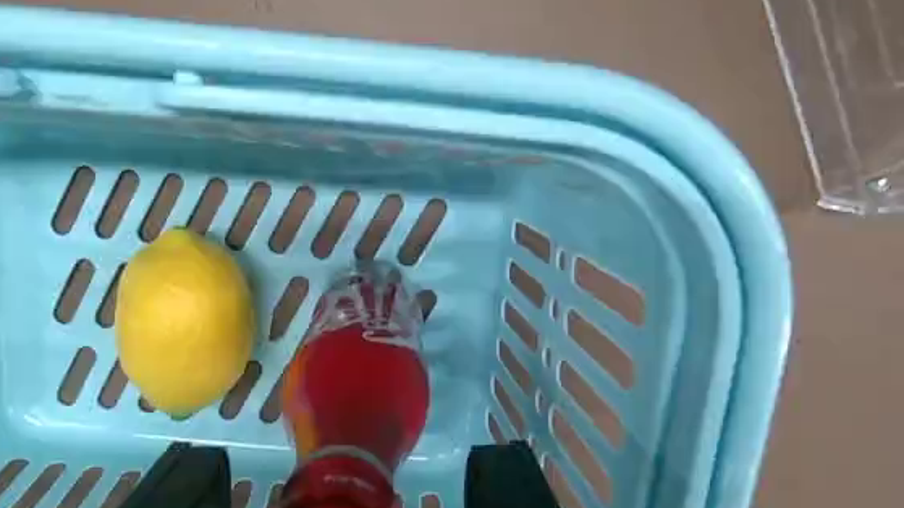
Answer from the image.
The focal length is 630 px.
To set a cup down right next to the yellow fruit located at column 185, row 319, which side of the image should it go on, right or left? -> left
Does the left side of the frame lie nearer to the yellow fruit located at column 185, row 319 than the right side does? -> yes
